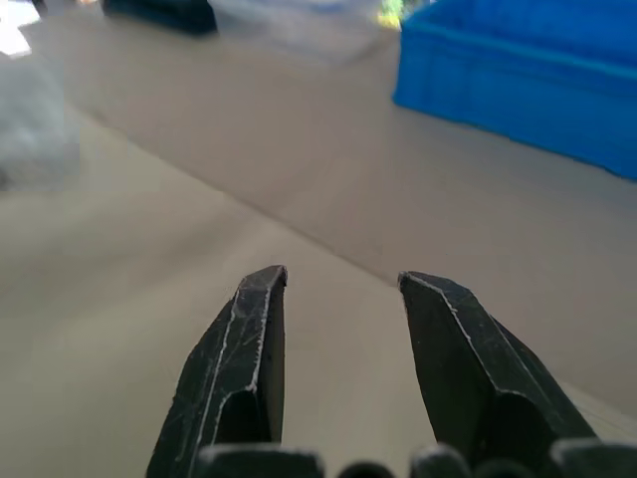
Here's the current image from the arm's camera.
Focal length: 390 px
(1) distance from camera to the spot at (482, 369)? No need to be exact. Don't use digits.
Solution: six centimetres
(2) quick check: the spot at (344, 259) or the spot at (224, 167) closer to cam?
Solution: the spot at (344, 259)
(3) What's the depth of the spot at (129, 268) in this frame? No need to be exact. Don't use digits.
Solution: twenty-seven centimetres
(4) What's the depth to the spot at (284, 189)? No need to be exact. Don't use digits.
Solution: thirty-three centimetres
